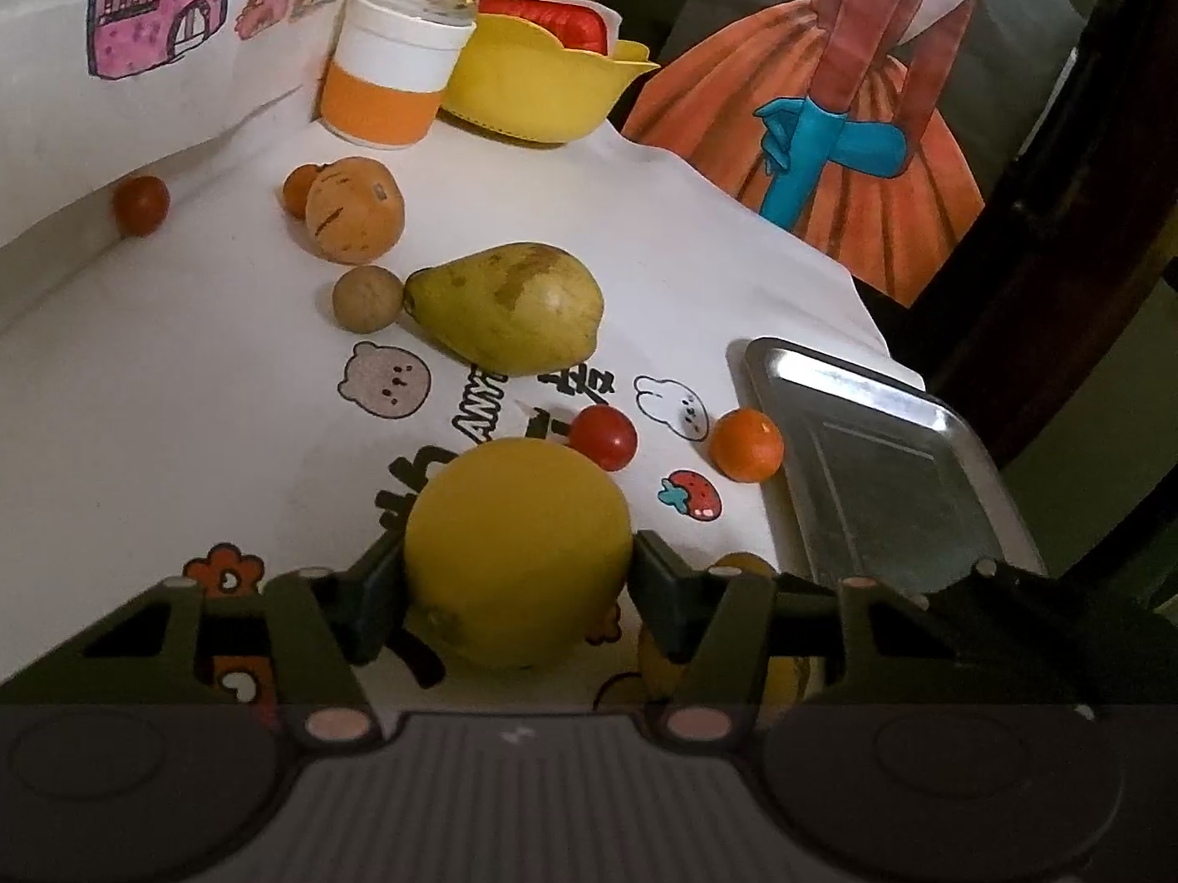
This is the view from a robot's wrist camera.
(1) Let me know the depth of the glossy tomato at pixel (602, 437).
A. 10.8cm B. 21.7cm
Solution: B. 21.7cm
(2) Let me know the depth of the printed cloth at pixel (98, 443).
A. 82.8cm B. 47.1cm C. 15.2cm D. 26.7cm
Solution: C. 15.2cm
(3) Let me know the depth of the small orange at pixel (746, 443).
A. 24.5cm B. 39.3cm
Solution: A. 24.5cm
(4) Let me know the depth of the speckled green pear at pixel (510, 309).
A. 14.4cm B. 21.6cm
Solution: B. 21.6cm
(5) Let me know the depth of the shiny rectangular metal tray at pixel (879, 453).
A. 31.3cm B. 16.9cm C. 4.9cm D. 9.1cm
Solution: A. 31.3cm
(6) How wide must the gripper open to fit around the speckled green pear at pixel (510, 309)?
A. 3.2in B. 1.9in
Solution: B. 1.9in
